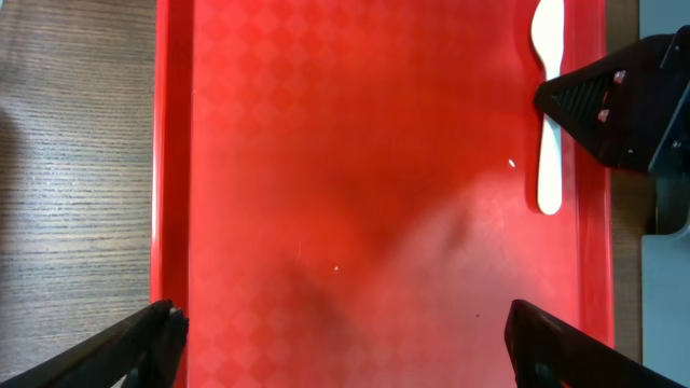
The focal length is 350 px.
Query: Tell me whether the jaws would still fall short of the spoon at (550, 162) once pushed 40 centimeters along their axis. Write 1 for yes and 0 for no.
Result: 0
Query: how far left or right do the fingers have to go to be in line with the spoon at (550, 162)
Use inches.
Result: 5.7 inches to the right
